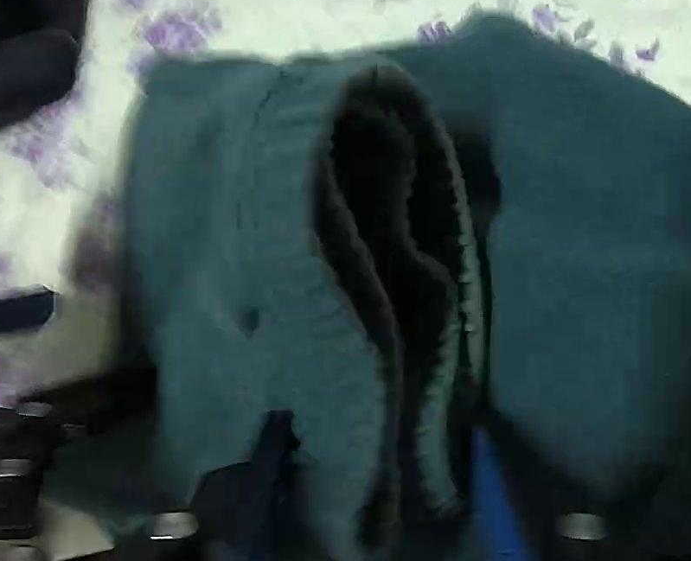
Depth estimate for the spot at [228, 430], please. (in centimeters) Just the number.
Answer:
13.5
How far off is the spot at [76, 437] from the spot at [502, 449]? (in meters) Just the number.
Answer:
0.113
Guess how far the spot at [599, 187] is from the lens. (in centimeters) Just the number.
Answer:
10.5
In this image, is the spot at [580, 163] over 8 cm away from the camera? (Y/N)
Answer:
Y.
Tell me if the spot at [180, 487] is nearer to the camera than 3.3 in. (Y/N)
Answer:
N.
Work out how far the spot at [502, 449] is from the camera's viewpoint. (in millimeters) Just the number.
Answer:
99
